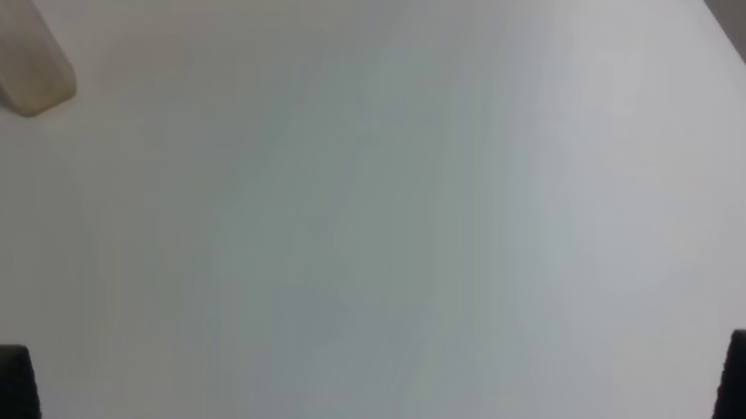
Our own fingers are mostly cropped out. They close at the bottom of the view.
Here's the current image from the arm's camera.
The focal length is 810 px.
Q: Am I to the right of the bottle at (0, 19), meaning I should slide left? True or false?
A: true
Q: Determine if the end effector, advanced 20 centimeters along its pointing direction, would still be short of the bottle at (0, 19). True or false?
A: true
